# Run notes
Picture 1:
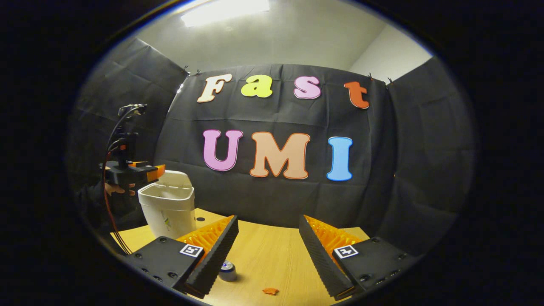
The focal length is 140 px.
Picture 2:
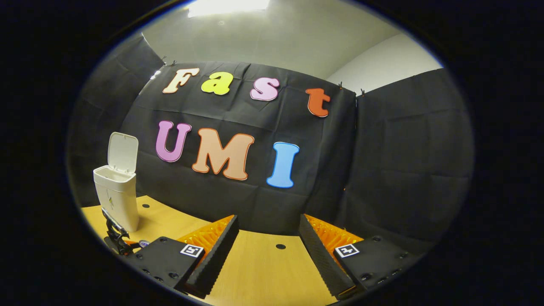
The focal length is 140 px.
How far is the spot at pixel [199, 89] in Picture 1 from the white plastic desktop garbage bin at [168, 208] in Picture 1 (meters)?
1.224 meters.
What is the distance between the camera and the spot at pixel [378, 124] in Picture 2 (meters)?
0.720 meters.
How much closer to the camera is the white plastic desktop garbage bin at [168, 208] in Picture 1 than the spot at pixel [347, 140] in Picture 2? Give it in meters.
0.555 meters.
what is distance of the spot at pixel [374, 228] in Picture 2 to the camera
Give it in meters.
0.567 meters.
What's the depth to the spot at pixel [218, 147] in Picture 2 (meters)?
0.813 meters.
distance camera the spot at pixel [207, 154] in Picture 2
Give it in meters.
0.808 meters.
